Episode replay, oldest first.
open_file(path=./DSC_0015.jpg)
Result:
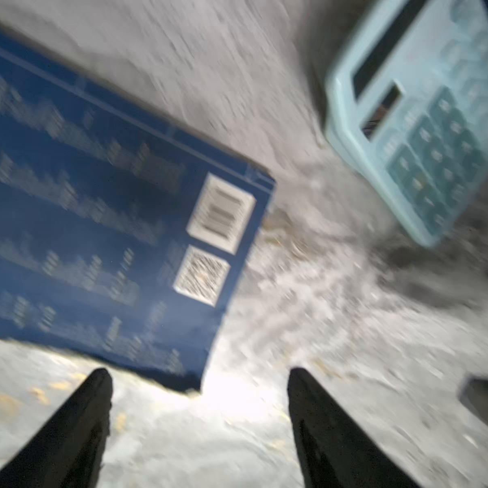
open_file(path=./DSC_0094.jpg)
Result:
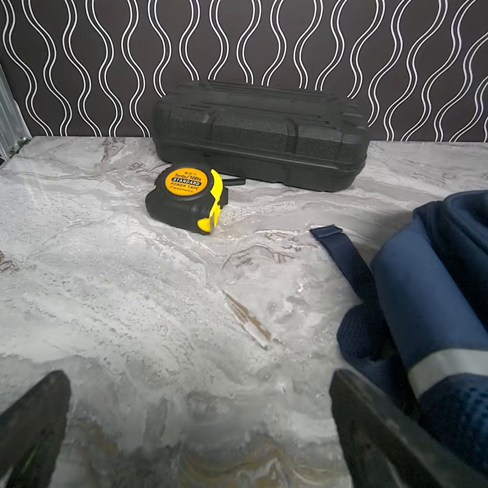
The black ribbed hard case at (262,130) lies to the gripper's right.
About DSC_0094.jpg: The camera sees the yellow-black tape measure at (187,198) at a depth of 25 cm.
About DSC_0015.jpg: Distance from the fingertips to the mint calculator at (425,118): 18 cm.
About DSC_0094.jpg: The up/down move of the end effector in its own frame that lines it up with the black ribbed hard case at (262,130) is 5 cm up.
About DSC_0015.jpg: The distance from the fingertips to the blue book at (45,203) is 12 cm.
